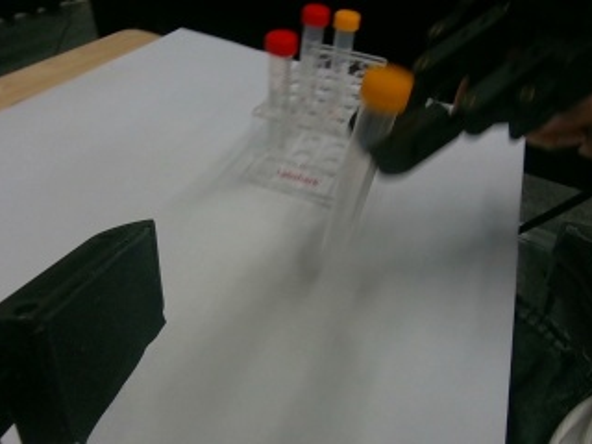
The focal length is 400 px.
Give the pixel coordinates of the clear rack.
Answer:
(309,158)

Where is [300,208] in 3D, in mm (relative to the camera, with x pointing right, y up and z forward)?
(4, 12, 342)

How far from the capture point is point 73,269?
2.66 inches

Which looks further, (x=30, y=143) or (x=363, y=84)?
(x=30, y=143)

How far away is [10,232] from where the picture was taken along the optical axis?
0.982ft

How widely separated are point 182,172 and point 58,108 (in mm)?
171

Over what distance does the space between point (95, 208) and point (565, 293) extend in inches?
12.81

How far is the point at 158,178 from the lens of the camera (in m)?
0.35

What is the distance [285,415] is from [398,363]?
0.08m

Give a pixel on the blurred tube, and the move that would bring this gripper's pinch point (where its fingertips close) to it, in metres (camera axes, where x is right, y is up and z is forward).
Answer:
(385,89), offset (0.022, 0.061, 0.048)

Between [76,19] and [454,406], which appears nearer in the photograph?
[454,406]

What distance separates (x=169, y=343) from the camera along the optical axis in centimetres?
24.6

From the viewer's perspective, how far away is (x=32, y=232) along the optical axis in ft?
0.99

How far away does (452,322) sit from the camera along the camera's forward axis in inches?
10.64

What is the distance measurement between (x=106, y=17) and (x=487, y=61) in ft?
4.93

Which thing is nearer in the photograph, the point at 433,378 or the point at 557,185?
the point at 433,378

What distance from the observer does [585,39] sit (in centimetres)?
15.0

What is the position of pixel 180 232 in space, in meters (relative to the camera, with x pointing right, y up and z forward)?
(-0.088, -0.008, 0.312)

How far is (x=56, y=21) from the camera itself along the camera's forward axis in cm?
211.8
